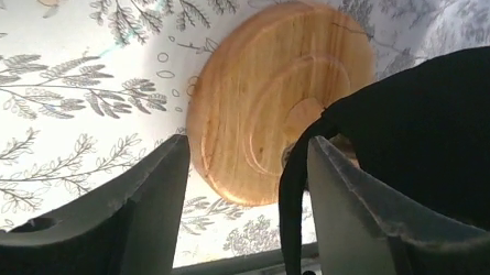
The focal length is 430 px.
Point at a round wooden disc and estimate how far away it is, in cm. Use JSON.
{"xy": [265, 97], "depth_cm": 27.5}
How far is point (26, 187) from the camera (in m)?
0.228
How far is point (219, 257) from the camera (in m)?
0.355
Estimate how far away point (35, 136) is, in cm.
21.9
